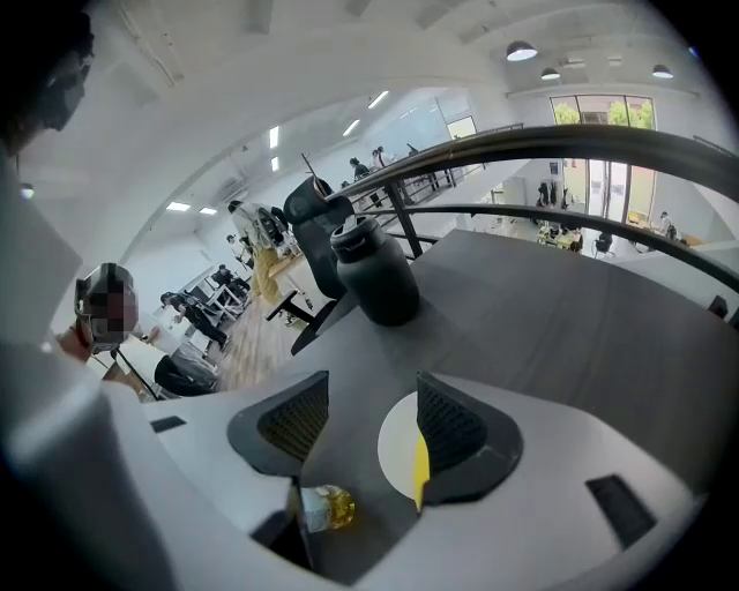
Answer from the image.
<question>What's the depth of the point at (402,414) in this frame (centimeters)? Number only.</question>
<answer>24.9</answer>
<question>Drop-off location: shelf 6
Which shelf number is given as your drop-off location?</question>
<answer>Shelf 6</answer>
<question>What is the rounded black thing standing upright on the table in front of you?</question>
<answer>It is a black container with a lid, like a flask or jar.</answer>
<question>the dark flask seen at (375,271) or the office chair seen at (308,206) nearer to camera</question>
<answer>dark flask</answer>
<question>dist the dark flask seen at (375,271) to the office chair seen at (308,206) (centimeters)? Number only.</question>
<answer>66.4</answer>
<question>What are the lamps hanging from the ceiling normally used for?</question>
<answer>Lighting the room</answer>
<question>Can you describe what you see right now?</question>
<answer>I see a dark tabletop beside a black railing, with my gripper's jaws in front and several people working in a bright, white-walled space behind.</answer>
